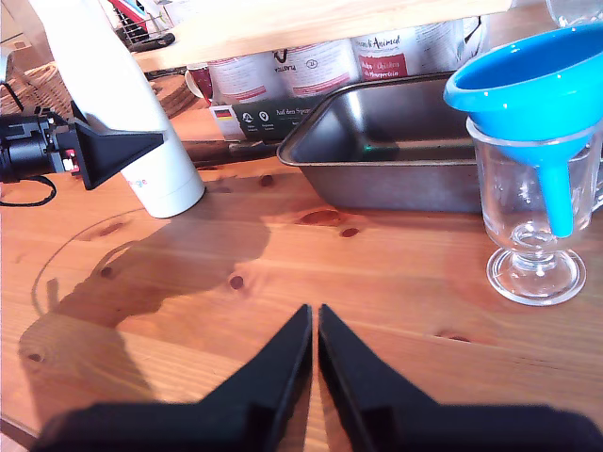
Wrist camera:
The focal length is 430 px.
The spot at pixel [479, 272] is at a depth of 29 cm.
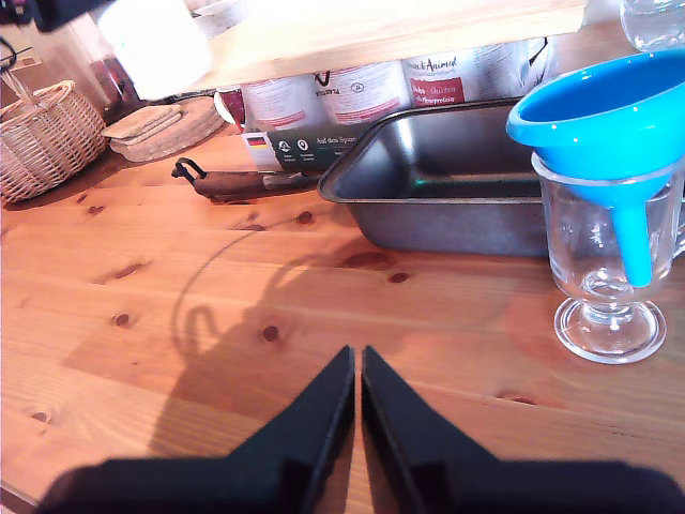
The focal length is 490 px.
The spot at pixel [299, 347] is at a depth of 34 cm.
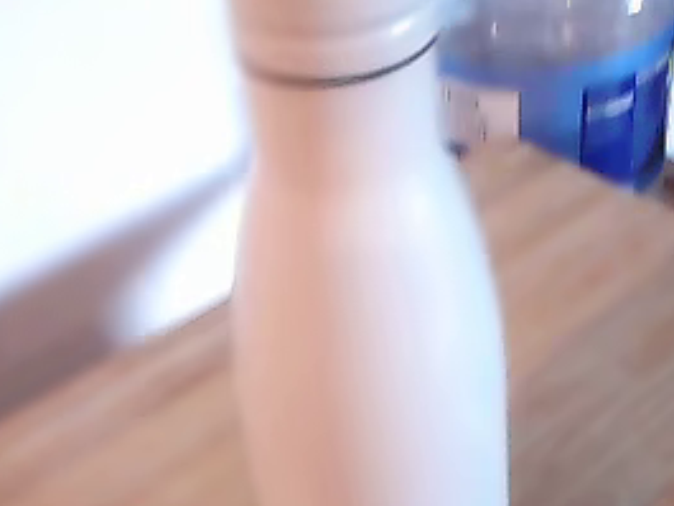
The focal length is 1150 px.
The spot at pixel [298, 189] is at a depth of 23 cm.
